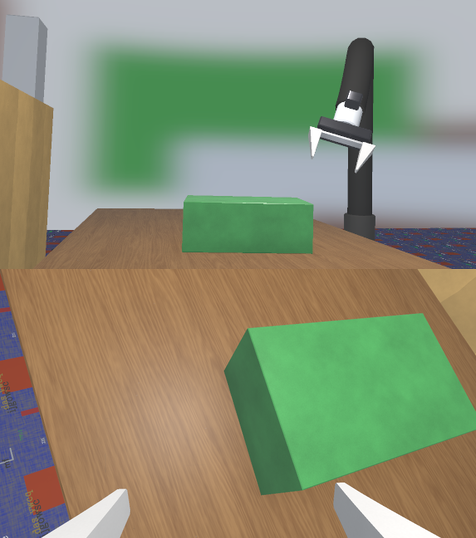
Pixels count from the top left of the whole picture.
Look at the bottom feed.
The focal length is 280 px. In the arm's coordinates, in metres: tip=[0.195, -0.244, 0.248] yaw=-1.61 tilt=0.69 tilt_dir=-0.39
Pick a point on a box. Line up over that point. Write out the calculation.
Box: pixel (341, 397)
Where the gripper would land if lowered vertically: (186, 503)
Gap right in the picture ≈ 0.130 m
Gap up in the picture ≈ 0.089 m
Picture right, in the arm's axes = (cos(yaw), sin(yaw)) = (cos(-1.61), sin(-1.61)) = (-0.039, -0.999)
Picture up, in the arm's axes = (-sin(yaw), cos(yaw)) = (0.999, -0.039)
Move = gap right × picture right + gap up × picture up = 0.130 × (-0.039, -0.999) + 0.089 × (0.999, -0.039) = (0.084, -0.133) m
Goal = tip + move = (0.195, -0.244) + (0.084, -0.133) = (0.279, -0.377) m
Distance to move = √(0.084² + (-0.133)²) = 0.157 m
Lined up already (within 0.02 m)? 0.157 ≥ 0.02, so no
